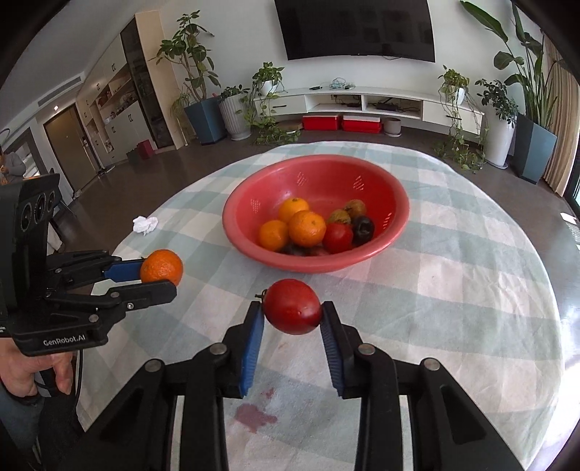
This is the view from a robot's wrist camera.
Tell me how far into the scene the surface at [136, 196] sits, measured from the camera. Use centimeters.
180.8 cm
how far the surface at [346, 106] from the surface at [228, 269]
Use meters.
2.014 m
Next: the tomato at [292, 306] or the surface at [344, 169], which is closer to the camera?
the tomato at [292, 306]
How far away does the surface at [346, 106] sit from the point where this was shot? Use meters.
1.647 m
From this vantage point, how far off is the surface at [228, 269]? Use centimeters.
24.9 cm
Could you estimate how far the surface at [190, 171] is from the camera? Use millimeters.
1826 mm
